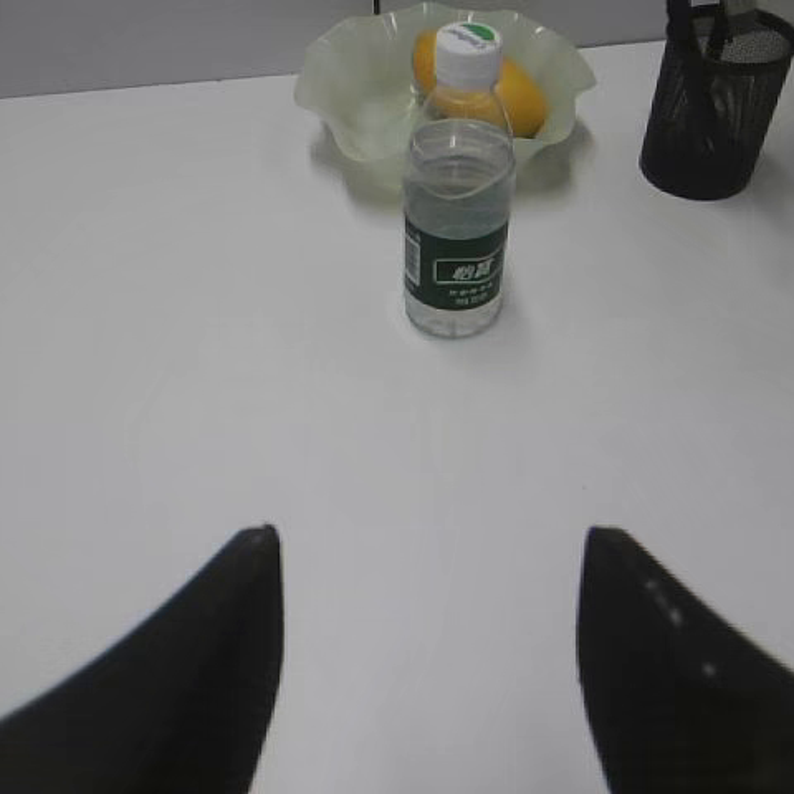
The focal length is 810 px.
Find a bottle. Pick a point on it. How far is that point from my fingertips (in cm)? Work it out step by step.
Where the fingertips would meet: pixel (428, 608), depth ≈ 12.0 cm
Bottle: pixel (460, 157), depth ≈ 39.9 cm
Forward = object depth − fingertip depth = 39.9 − 12.0 = 27.9 cm
Right of the fingertips ≈ 2.2 cm
Down from the fingertips ≈ -13.8 cm
Total distance = √(forward² + right² + down²) = √(27.9² + 2.2² + (-13.8)²) = 31.2 cm
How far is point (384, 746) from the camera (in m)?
0.330
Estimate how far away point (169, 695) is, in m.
0.076
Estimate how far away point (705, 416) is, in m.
0.441
